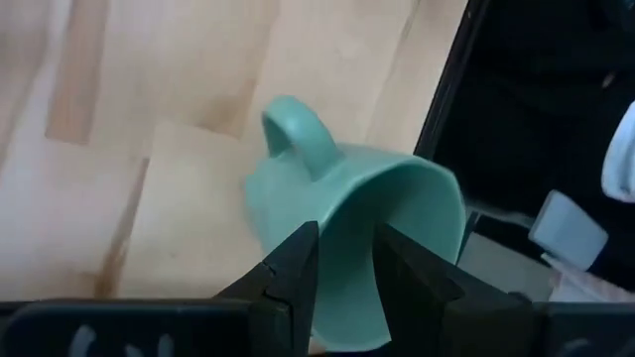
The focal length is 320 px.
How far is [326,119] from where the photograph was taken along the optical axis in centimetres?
21.3

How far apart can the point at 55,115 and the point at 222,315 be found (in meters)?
0.16

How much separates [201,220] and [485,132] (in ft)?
0.83

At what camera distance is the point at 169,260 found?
189 millimetres

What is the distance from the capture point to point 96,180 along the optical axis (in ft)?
0.52

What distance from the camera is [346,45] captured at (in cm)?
20.4

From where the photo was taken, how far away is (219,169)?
18.8 centimetres

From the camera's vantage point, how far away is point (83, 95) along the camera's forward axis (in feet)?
0.48

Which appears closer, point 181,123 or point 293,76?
point 181,123

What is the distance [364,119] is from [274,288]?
0.18 metres

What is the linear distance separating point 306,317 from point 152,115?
0.442ft

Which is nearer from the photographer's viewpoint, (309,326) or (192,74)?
(309,326)

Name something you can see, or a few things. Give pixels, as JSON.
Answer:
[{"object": "green mug", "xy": [358, 233]}]

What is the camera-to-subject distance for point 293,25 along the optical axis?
7.21 inches

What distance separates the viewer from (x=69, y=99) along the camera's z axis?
0.14 meters

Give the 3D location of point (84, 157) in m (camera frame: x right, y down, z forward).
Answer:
(-0.113, -0.012, 0.153)

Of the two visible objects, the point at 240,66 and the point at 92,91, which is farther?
the point at 240,66

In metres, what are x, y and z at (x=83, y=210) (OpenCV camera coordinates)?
(-0.119, 0.015, 0.160)
